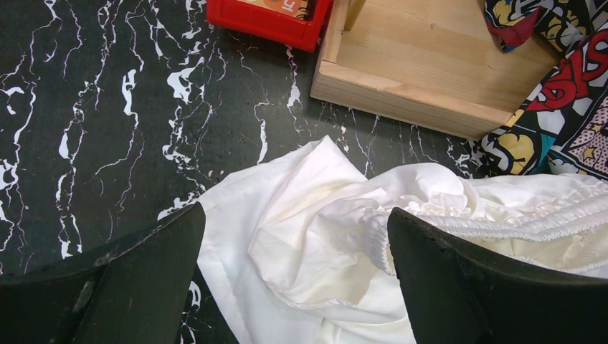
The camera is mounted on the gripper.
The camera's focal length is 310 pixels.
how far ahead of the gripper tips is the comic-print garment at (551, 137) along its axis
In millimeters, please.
Approximately 154 mm.
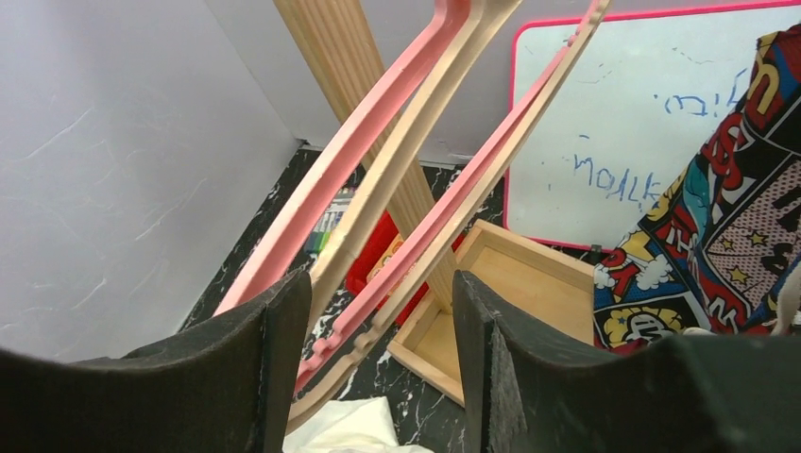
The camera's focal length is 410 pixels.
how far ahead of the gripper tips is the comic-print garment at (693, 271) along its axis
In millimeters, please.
Approximately 154 mm.
